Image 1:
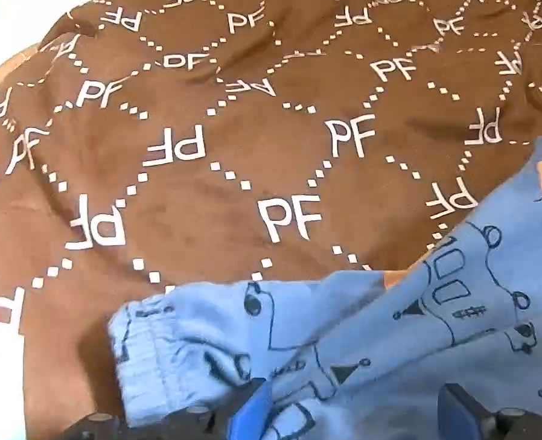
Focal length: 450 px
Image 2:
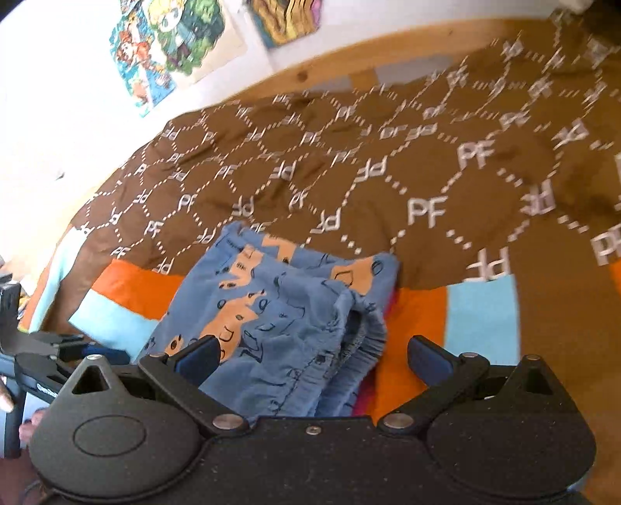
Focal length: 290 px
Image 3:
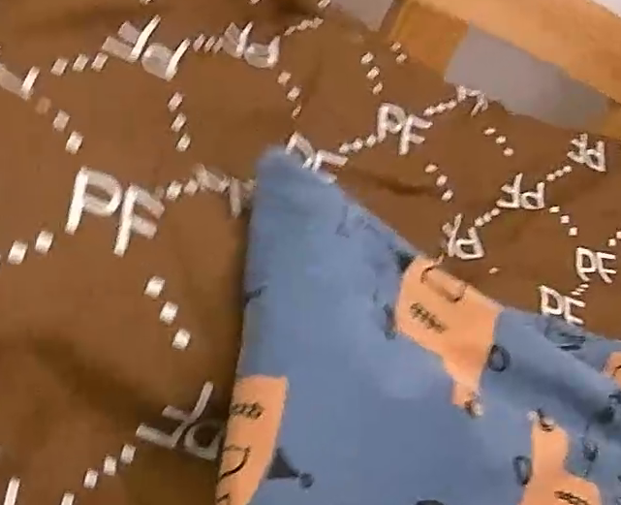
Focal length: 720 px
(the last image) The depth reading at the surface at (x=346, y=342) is 22 cm.
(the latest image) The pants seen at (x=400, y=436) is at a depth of 22 cm.
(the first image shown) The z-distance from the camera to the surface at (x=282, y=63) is 31 cm.
